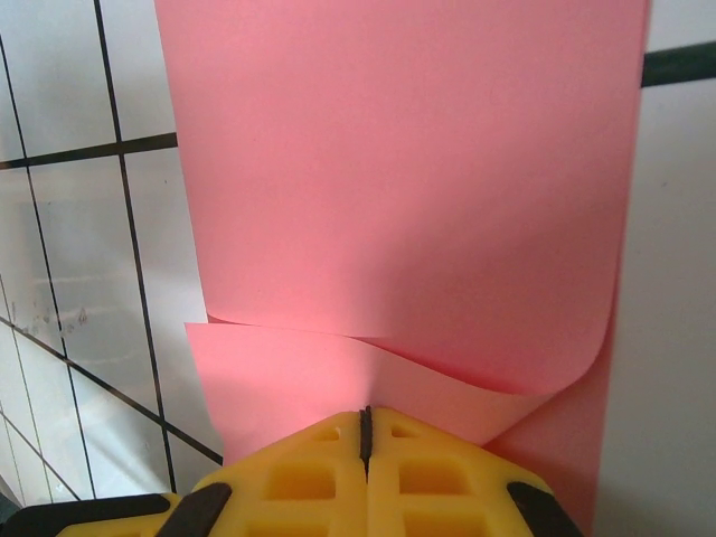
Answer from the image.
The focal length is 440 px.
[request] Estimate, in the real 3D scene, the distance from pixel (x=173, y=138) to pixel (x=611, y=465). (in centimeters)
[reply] Close to 12.5 centimeters.
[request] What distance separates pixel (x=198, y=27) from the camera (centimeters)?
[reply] 10.5 centimeters or so.
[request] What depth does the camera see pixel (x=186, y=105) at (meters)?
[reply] About 0.115 meters from the camera.
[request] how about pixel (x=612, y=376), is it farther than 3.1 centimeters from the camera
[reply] yes
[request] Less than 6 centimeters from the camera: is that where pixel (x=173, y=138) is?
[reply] no
